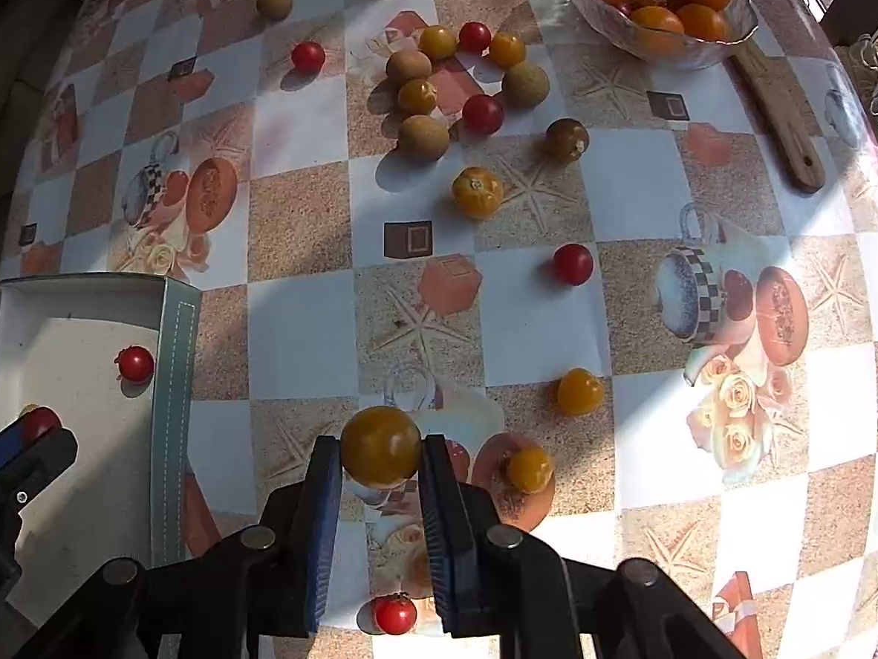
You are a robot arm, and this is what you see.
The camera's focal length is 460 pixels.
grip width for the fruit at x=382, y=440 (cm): 2.0
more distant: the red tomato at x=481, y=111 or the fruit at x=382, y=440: red tomato
